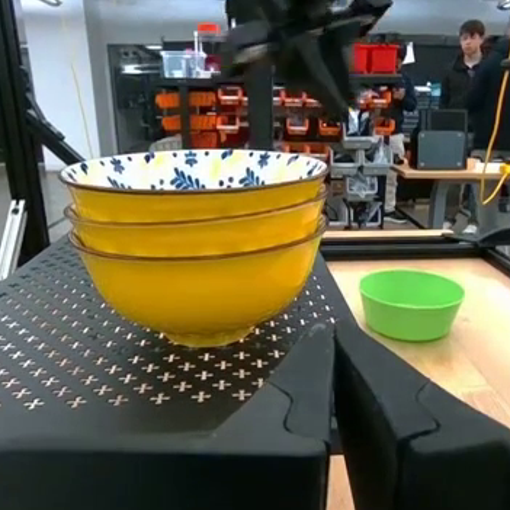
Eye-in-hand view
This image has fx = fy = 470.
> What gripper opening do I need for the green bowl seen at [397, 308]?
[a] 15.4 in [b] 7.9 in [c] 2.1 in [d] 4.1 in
d
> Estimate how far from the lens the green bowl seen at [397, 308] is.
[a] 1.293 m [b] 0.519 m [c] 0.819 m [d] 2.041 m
b
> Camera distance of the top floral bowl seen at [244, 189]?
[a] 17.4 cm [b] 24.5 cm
a
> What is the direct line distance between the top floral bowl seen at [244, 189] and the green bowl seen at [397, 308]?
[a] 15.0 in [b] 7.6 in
a
